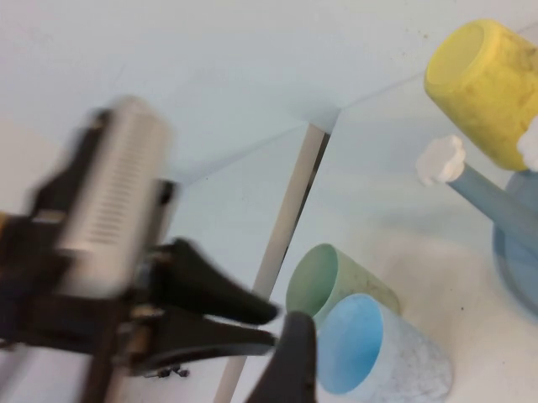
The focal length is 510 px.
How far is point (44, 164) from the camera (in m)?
0.97
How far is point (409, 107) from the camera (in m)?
0.55
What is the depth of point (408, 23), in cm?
50.4
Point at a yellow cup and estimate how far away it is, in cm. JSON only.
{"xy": [487, 84], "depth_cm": 29.9}
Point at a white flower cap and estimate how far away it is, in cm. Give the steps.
Location: (441, 160)
Edges: (416, 167), (465, 154)
Size in pixels = sqrt((465 - 416)^2 + (167 - 154)^2) = 51 px
Actual size: about 2.6 cm
Distance from the camera = focal length * actual size / size in pixels = 510 * 2.6 / 51 = 26.0 cm
